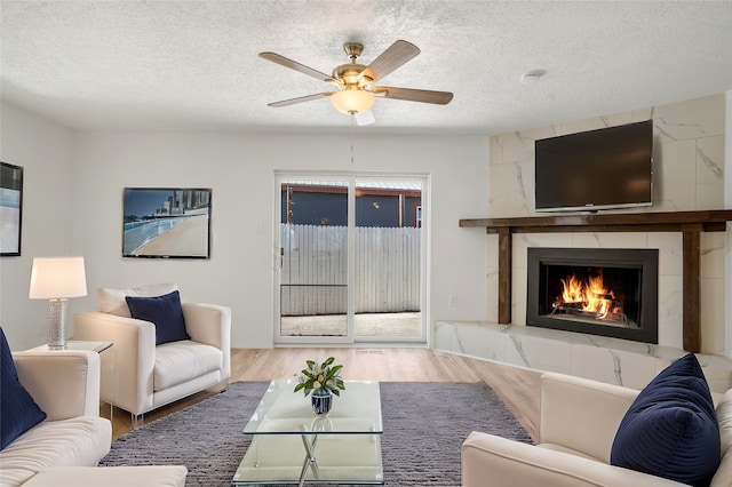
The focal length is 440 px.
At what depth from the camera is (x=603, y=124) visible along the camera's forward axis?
414cm

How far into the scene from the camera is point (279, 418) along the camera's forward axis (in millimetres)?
2133

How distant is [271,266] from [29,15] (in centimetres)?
302

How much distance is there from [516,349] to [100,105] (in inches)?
176

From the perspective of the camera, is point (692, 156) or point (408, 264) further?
point (408, 264)

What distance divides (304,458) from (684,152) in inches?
151

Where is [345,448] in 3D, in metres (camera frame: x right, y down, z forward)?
(-0.10, 1.06, 2.27)

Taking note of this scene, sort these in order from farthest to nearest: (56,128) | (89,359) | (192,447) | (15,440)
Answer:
(56,128), (192,447), (89,359), (15,440)

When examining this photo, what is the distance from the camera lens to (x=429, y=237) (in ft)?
16.2

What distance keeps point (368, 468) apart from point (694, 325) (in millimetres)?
3036

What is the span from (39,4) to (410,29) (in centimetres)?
196

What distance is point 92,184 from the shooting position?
487 centimetres

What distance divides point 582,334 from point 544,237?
102 cm

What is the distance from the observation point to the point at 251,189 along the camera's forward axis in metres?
4.89

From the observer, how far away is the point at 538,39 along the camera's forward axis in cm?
263

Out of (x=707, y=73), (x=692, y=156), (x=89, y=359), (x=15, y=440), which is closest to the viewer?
(x=15, y=440)

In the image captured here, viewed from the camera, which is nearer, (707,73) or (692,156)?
(707,73)

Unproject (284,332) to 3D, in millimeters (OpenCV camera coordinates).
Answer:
(-935, 1014, 5031)

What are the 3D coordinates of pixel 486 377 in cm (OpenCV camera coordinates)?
(106, 118, 387)

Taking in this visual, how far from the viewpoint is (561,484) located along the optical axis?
118 centimetres

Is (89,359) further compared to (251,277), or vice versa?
(251,277)

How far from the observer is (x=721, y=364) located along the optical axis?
3.30m

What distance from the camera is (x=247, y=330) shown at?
487 cm
